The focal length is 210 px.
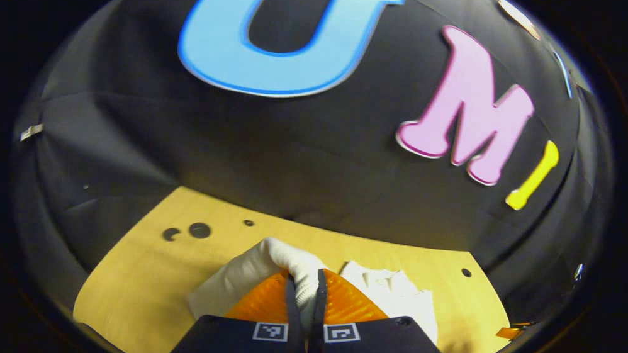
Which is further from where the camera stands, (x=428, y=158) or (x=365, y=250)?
(x=365, y=250)

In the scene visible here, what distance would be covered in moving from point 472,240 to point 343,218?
523 mm

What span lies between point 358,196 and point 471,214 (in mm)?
358

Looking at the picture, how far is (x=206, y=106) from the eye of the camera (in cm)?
30.1

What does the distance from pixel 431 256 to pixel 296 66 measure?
2.262ft

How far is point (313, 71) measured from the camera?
261 mm

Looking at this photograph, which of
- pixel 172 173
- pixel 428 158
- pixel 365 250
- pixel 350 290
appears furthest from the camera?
pixel 365 250

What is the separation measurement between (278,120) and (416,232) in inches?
18.91

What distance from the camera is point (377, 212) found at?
44.8cm

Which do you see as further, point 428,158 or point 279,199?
point 279,199

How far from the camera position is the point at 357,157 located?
1.170 feet

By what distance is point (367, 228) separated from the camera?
1.612ft

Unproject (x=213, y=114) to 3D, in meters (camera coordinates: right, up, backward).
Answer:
(-0.179, 0.127, -0.313)

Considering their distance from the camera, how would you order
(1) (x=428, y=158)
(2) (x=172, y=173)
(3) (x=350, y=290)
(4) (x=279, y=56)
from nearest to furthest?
(3) (x=350, y=290) → (4) (x=279, y=56) → (1) (x=428, y=158) → (2) (x=172, y=173)

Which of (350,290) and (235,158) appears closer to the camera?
(350,290)

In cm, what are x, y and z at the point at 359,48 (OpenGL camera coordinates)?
(6.8, 21.3, -23.5)

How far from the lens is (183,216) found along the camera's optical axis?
1.336ft

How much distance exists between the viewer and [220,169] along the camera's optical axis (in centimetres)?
39.5

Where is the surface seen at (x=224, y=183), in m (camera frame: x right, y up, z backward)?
(-0.200, -0.017, -0.422)

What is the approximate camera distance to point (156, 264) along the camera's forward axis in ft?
0.849

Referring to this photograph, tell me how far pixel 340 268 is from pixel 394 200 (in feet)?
0.700

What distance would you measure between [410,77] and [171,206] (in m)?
0.605

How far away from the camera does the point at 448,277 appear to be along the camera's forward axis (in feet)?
1.458
